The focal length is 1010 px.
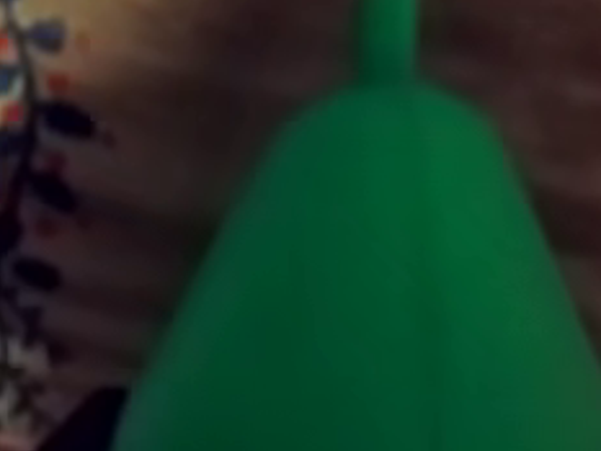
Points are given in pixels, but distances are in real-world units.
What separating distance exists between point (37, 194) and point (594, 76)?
0.078m

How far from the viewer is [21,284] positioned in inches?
5.63

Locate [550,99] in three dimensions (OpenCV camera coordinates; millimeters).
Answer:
(33, -17, 131)

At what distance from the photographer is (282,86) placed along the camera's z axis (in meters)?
0.130

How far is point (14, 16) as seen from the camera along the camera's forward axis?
0.414 ft

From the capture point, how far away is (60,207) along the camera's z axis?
138 millimetres

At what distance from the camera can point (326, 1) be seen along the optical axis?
0.125 meters

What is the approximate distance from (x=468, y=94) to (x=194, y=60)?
0.119 ft

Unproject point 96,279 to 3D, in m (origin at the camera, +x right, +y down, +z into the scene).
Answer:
(-0.029, 0.008, 0.143)

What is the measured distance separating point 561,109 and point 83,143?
6.5cm

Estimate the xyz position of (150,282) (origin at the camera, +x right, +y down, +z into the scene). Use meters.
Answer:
(-0.021, 0.008, 0.143)

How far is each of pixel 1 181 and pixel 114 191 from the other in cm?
1.6

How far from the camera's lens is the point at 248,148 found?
0.134m

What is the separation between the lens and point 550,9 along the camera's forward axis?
0.411ft

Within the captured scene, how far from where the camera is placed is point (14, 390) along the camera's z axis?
0.496 ft

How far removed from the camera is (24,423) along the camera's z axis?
0.503 ft

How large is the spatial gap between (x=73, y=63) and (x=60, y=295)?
0.035m

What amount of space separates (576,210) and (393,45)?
40mm
